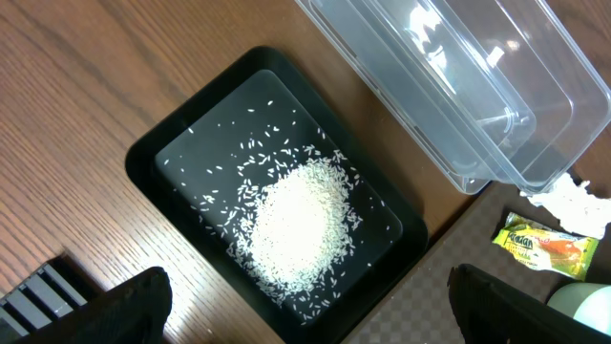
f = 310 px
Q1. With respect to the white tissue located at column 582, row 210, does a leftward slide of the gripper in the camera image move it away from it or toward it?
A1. away from it

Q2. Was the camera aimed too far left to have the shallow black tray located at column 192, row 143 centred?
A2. no

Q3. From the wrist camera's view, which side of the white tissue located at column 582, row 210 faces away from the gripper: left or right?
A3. right

